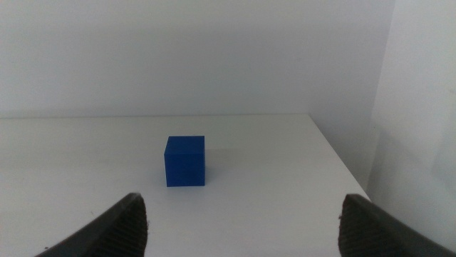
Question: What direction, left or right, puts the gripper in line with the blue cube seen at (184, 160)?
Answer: left

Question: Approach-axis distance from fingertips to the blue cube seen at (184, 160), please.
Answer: around 11 inches

